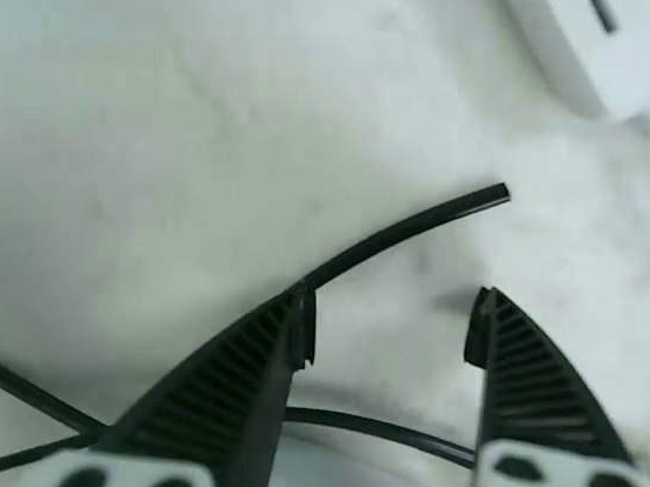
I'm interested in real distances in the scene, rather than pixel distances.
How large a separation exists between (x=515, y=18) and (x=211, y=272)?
0.089 metres

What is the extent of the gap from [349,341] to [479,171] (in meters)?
0.051

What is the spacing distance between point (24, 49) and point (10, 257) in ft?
0.164

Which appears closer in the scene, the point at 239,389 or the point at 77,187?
the point at 239,389

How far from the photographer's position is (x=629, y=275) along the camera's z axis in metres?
0.118

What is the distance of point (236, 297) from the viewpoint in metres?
0.132

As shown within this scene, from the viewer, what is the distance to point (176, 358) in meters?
0.138

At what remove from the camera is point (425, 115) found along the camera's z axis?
0.379 feet

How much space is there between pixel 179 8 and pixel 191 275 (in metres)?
0.060

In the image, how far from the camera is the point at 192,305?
134mm

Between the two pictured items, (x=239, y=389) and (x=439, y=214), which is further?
(x=439, y=214)

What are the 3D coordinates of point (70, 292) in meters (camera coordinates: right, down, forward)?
(-0.063, 0.012, 0.137)

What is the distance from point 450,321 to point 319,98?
0.198 feet

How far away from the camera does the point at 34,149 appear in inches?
5.08

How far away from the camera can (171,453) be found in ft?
0.271

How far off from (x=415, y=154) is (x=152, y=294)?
73 mm

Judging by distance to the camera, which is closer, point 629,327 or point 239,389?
point 239,389

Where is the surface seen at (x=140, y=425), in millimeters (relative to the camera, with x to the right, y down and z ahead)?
(-29, 29, 88)

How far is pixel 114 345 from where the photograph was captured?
139 millimetres

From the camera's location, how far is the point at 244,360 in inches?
4.12

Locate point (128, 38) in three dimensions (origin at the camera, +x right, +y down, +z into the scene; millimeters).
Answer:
(-43, -45, 119)
